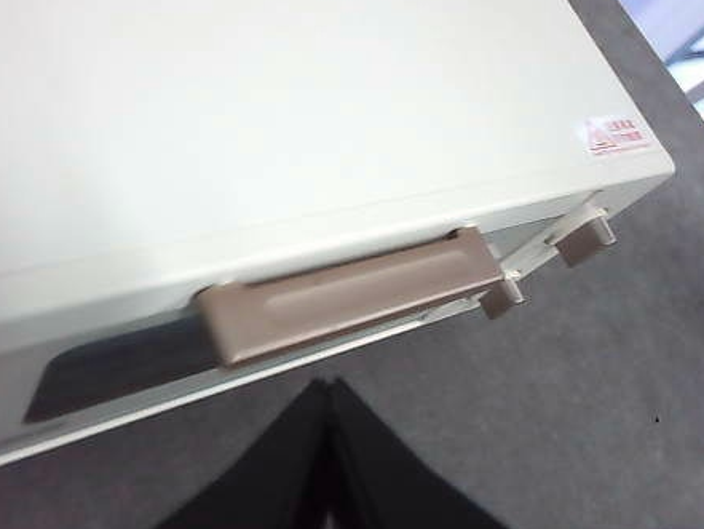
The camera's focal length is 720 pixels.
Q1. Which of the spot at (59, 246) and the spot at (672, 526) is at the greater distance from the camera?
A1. Farther: the spot at (672, 526)

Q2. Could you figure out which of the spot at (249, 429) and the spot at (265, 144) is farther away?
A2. The spot at (249, 429) sits farther back.

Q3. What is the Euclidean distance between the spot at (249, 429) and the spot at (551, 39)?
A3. roughly 28.1cm

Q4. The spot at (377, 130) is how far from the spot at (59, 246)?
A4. My estimate is 14.1cm.

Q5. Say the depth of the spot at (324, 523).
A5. About 11.8cm.

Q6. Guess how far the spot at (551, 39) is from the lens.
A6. Approximately 39.9cm.

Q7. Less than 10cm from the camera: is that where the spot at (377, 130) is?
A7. Nope

